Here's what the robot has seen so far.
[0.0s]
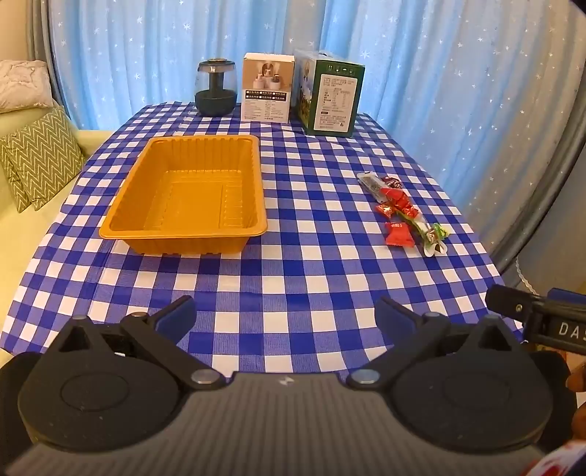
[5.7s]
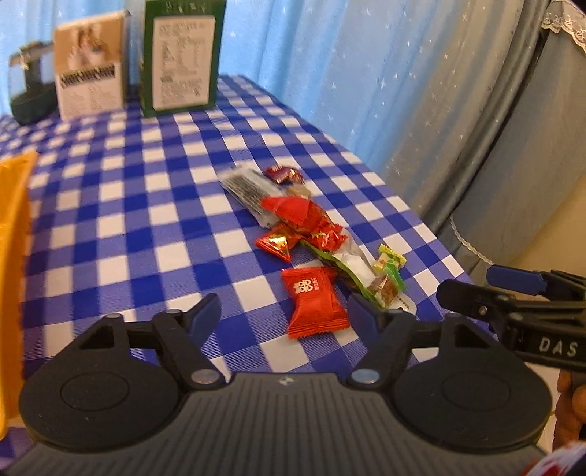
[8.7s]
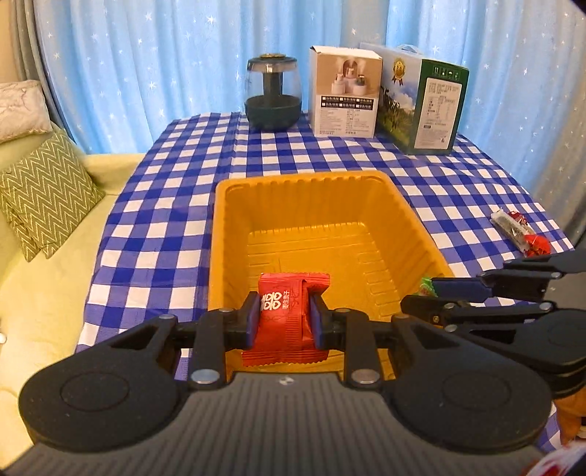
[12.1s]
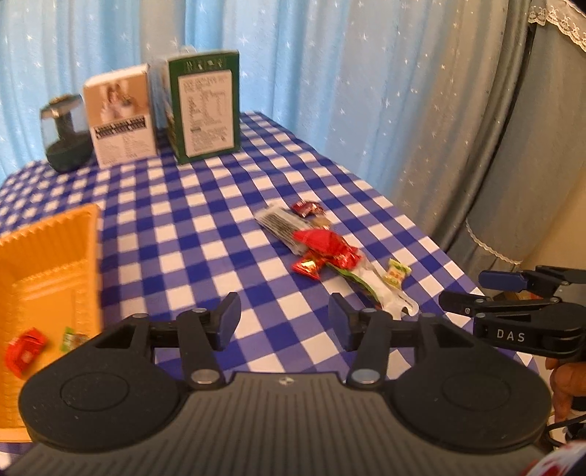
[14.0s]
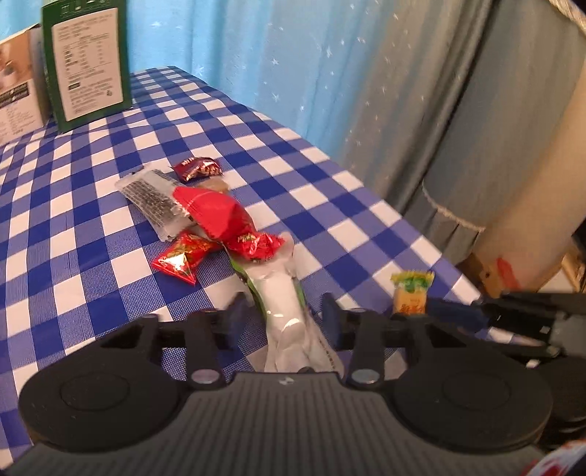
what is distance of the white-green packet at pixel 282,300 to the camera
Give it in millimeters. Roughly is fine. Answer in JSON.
{"answer_mm": 146}
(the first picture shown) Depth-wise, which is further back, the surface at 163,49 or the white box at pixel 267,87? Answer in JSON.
{"answer": "surface at 163,49"}
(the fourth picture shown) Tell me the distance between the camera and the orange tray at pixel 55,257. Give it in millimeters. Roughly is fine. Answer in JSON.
{"answer_mm": 268}
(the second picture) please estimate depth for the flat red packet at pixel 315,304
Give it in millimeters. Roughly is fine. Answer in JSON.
{"answer_mm": 189}
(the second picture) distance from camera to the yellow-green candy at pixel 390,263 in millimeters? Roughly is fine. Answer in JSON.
{"answer_mm": 212}
